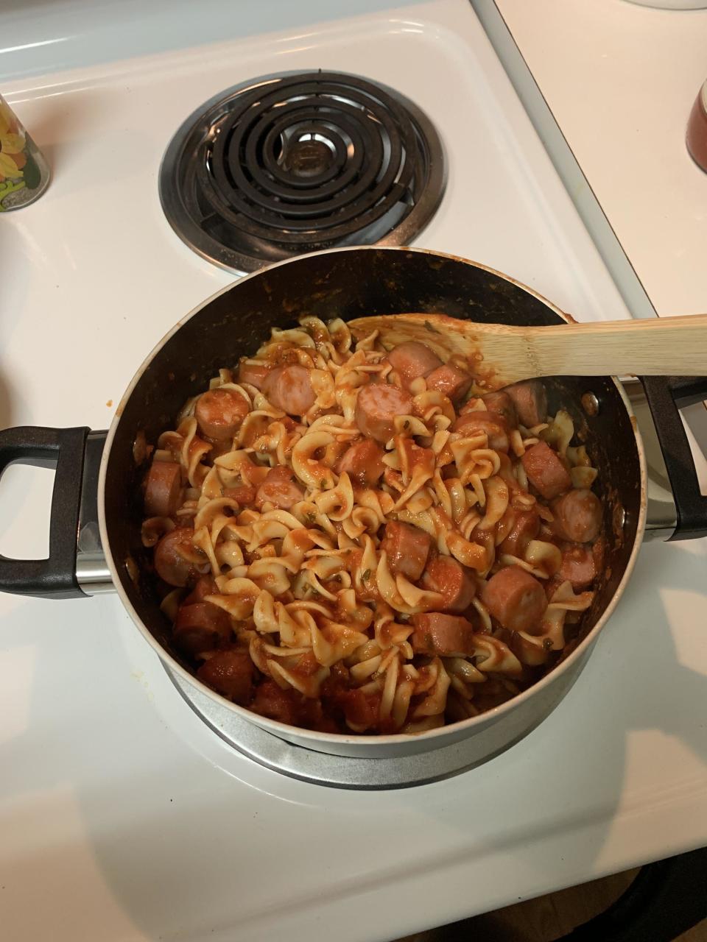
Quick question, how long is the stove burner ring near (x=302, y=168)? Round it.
19 centimetres
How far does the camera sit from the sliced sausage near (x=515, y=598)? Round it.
47 centimetres
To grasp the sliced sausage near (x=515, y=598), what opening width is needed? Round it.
3 centimetres
